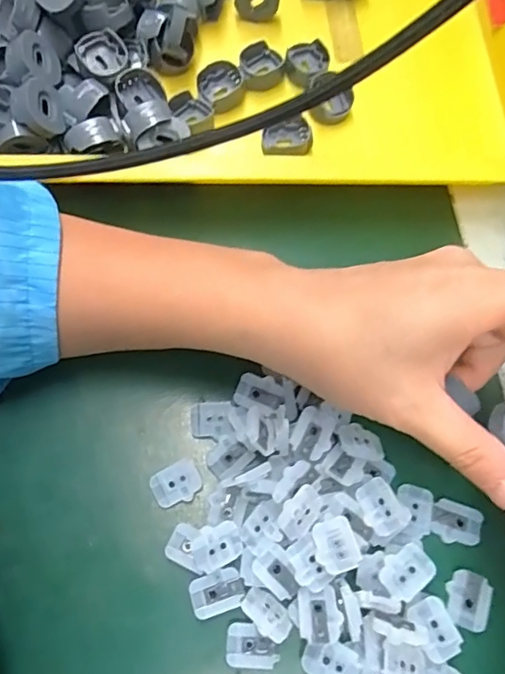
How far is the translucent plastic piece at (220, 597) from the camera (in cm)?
21.6
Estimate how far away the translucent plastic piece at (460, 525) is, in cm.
23.0
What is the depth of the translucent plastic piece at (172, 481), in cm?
23.5
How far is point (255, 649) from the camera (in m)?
0.209
